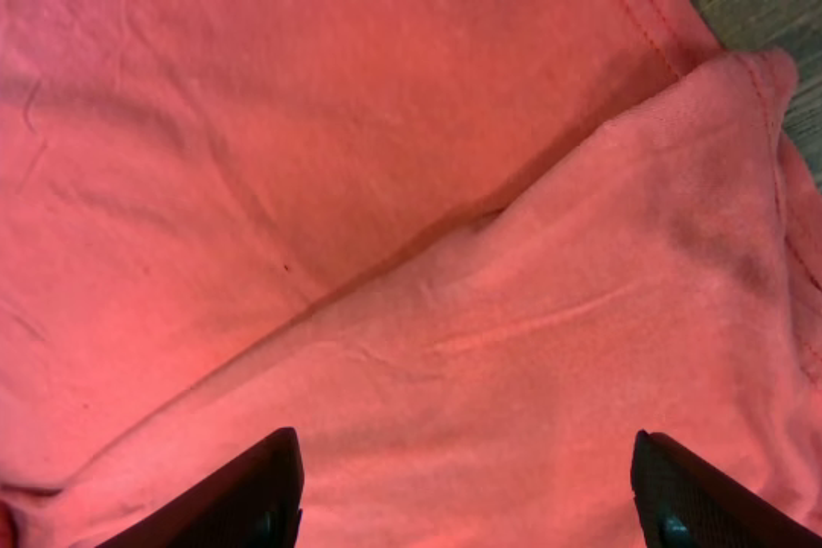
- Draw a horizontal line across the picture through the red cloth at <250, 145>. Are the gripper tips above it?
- no
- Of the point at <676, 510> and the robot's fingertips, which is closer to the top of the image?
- the robot's fingertips
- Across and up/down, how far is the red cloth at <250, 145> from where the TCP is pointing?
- 3.5 inches left, 1.5 inches up
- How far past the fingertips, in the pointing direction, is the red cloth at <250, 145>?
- 4.7 inches
